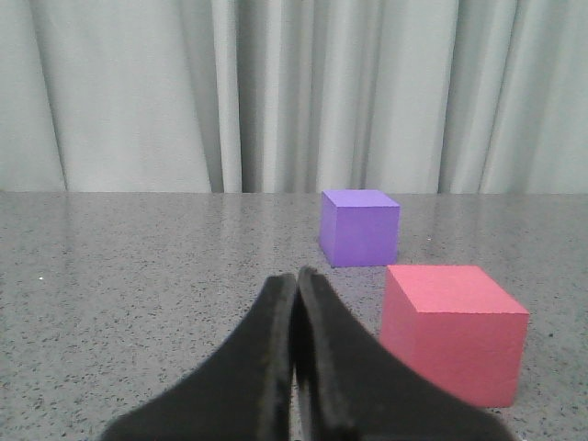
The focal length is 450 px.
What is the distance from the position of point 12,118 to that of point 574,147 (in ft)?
2.766

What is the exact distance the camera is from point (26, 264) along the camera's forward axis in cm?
40.5

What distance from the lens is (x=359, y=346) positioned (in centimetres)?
8.0

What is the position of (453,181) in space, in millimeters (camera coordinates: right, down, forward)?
(253, -30, 721)

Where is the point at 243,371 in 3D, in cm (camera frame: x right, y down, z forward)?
(-0.8, 2.7, 7.1)

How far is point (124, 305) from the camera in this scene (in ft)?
1.121

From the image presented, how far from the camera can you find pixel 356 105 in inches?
26.16

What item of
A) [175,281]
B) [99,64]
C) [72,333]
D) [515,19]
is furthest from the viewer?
[515,19]

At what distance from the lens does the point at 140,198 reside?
617 millimetres

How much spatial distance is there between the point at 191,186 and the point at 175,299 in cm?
32.2

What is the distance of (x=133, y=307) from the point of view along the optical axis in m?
0.339

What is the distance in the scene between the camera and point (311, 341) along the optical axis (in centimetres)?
8.7

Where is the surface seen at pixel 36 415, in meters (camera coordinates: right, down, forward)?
(-0.132, 0.110, 0.232)

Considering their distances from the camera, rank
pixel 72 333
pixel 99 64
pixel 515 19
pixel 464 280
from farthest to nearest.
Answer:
pixel 515 19, pixel 99 64, pixel 72 333, pixel 464 280

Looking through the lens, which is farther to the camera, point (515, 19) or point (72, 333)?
point (515, 19)

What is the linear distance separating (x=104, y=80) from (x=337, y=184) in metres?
0.356

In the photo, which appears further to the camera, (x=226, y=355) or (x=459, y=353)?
(x=459, y=353)

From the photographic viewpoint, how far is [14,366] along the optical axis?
0.881ft

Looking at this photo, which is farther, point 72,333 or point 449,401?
point 72,333

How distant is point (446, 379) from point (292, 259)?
0.213 metres

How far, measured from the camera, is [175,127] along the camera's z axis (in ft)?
2.068

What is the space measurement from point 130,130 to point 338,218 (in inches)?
14.36

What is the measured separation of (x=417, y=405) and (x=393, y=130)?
0.652 meters
